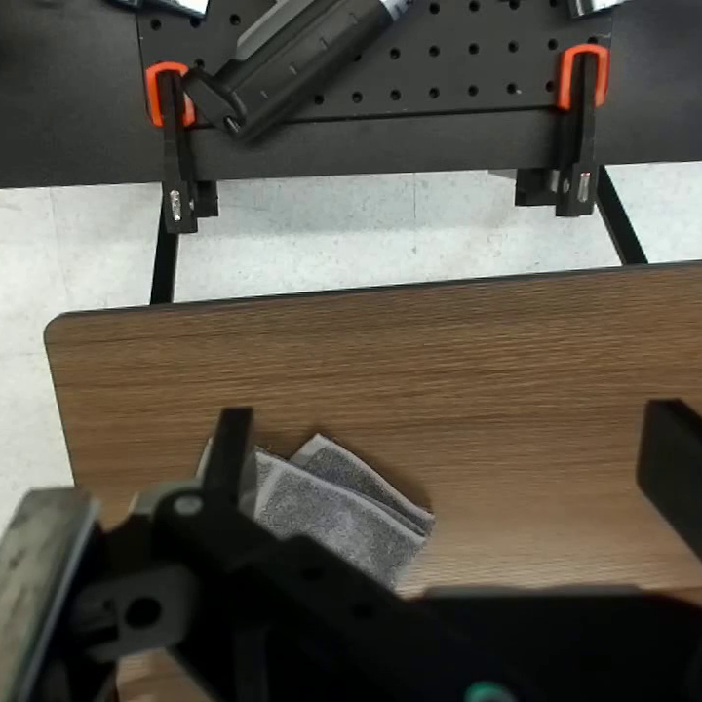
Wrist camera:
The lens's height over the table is 52.4 centimetres.
